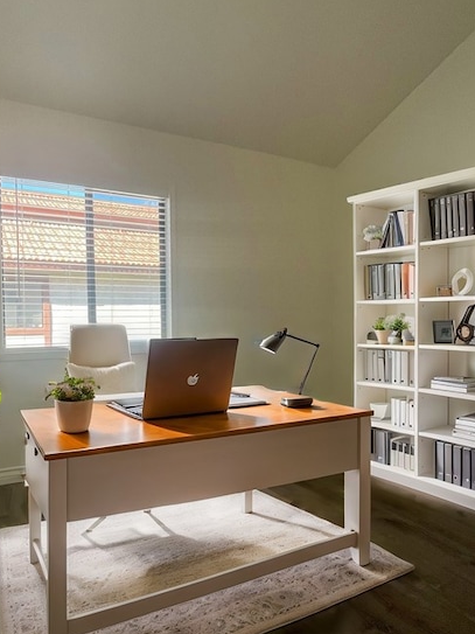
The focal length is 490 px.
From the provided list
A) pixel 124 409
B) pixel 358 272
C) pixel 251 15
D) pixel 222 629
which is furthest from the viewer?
pixel 358 272

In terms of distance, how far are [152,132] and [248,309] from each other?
1.62 m

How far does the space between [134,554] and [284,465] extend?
0.88m

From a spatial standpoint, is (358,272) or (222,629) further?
(358,272)

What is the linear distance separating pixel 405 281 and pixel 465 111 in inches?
50.1

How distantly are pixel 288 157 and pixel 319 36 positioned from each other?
3.98 feet

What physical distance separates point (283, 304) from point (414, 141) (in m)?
1.62

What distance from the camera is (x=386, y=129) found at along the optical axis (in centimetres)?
423

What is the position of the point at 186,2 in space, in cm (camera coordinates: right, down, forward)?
(-31, -181, 292)

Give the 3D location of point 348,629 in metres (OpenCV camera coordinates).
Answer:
(0.38, 1.09, 1.69)

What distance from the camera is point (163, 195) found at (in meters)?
3.89

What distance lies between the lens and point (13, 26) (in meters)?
2.76

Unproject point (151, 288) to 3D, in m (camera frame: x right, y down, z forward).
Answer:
(-0.69, -0.22, 3.86)

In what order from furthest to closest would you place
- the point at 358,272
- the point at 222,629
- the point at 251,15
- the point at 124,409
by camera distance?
the point at 358,272, the point at 251,15, the point at 124,409, the point at 222,629

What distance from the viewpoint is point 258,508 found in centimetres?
277

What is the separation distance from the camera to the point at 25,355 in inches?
127

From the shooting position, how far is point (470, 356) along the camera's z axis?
3.38 metres

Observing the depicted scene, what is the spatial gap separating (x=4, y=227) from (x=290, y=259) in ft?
8.01

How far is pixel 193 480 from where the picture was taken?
5.46 ft

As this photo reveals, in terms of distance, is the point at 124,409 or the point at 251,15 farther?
the point at 251,15

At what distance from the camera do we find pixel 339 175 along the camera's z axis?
4745 millimetres

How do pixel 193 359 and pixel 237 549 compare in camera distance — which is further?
pixel 237 549

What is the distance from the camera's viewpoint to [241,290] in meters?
4.24
